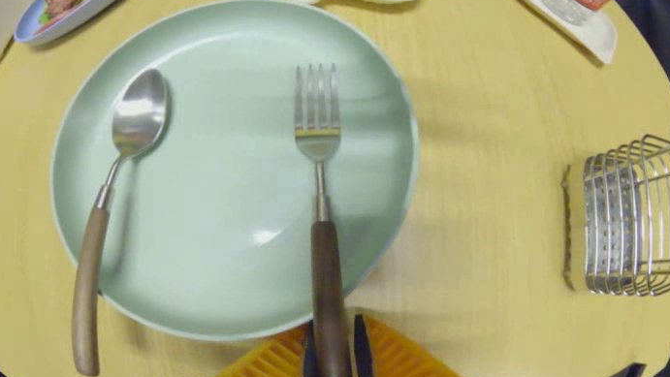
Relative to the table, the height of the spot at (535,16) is 0mm.
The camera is 162mm above the table.
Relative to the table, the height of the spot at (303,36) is 15mm.
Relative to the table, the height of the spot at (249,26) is 15mm.
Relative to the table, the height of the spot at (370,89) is 15mm.
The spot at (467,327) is 0mm above the table.
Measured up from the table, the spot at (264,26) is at 15mm.
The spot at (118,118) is 17mm above the table.
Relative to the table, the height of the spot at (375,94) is 16mm.
